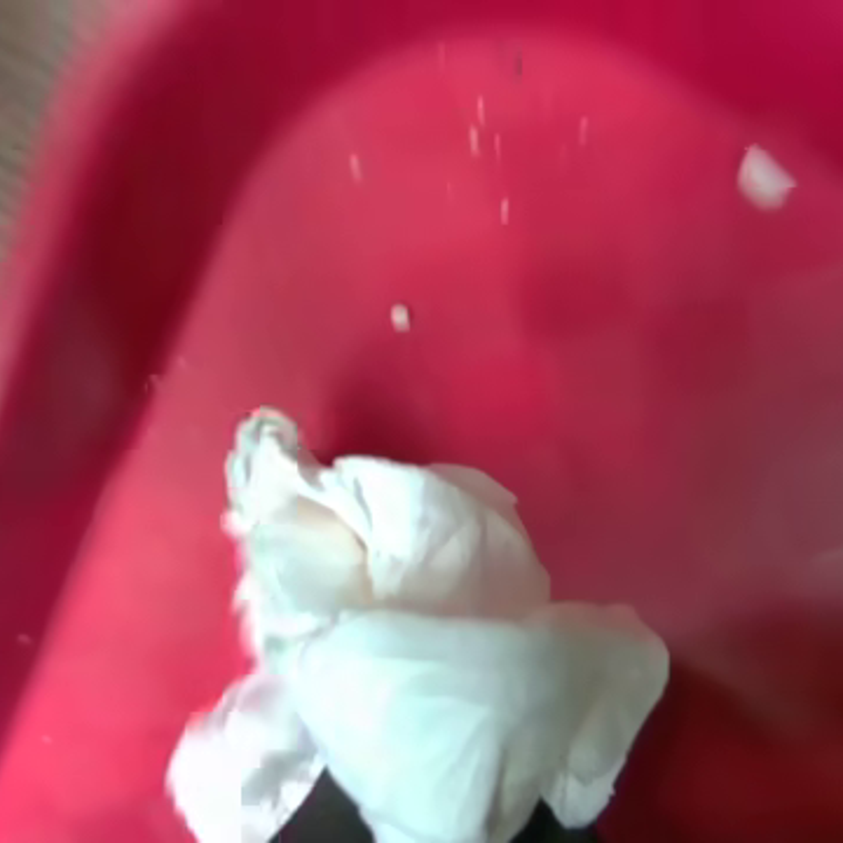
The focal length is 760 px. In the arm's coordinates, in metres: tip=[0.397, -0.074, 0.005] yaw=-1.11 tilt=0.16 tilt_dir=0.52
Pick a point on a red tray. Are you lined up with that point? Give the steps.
Red tray: at (825, 408)
Where the gripper would land: (442, 646)
Error right in the picture ≈ 0.047 m
Error up in the picture ≈ 0.036 m
Picture right, in the arm's axes = (cos(yaw), sin(yaw)) = (cos(-1.11), sin(-1.11)) = (0.445, -0.896)
Picture up, in the arm's axes = (-sin(yaw), cos(yaw)) = (0.896, 0.445)
Move = error right * picture right + error up * picture up = 0.047 * (0.445, -0.896) + 0.036 * (0.896, 0.445) = (0.053, -0.026) m
Goal = tip + move = (0.397, -0.074) + (0.053, -0.026) = (0.450, -0.100) m
Length of the move = sqrt(0.053^2 + (-0.026)^2) = 0.059 m
Lined up (within 0.02 m)? 0.059 >= 0.02, so no
